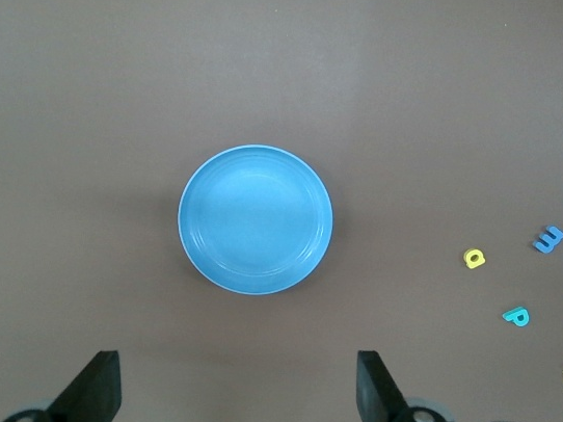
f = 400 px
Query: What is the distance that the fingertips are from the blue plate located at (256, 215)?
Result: 0.372 m
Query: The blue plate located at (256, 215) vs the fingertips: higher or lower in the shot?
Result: higher
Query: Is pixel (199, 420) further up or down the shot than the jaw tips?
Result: down
